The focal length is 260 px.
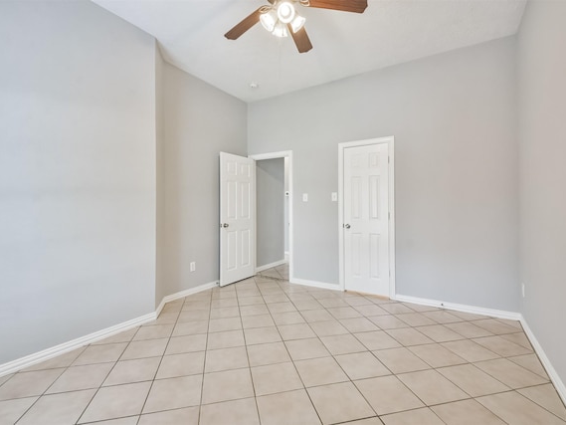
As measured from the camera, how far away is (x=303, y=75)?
3.43 meters

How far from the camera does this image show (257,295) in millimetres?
3455

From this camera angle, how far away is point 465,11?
229cm

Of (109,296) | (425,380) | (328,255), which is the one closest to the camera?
(425,380)

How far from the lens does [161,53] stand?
9.63 feet

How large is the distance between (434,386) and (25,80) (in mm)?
3562

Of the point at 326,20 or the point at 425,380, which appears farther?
the point at 326,20

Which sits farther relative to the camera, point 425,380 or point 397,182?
point 397,182

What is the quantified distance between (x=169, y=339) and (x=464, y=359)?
2.40 meters

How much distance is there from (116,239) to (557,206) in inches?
134

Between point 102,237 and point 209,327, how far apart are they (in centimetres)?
129

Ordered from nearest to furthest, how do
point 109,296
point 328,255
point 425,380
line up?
point 425,380, point 109,296, point 328,255

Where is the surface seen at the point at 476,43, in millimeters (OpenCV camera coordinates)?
(2071, -1802, 2738)

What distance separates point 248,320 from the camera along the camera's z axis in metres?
2.67

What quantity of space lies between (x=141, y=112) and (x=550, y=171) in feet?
11.3

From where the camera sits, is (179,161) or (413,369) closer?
(413,369)

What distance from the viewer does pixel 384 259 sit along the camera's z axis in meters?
3.25

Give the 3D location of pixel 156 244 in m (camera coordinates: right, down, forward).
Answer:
(-1.33, 0.34, 2.74)

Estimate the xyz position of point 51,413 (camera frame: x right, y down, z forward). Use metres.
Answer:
(-1.31, 1.14, 1.47)

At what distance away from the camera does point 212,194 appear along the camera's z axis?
3761mm

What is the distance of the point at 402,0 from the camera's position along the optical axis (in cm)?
217

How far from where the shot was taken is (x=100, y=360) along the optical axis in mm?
1987

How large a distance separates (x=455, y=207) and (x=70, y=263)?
148 inches
